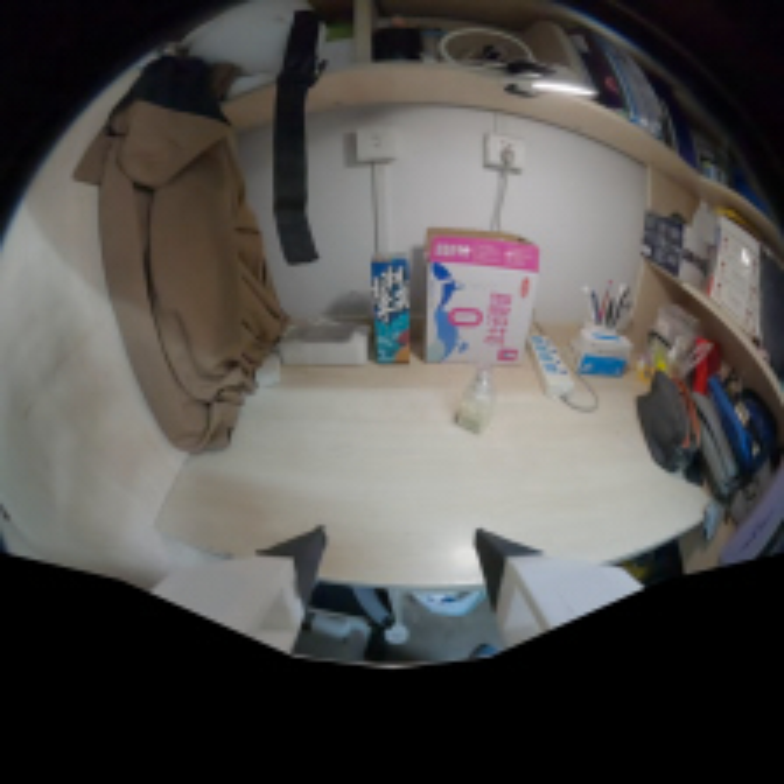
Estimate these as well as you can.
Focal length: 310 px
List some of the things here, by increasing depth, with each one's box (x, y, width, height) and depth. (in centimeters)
- white wall socket: [483, 133, 42, 39]; 48.3 cm
- clear glass bottle: [455, 364, 42, 70]; 48.4 cm
- white wall socket: [357, 126, 39, 38]; 51.4 cm
- blue carton: [371, 256, 39, 108]; 54.4 cm
- white box: [427, 228, 112, 136]; 54.8 cm
- white power strip: [528, 336, 46, 63]; 57.8 cm
- white box: [280, 322, 88, 42]; 65.3 cm

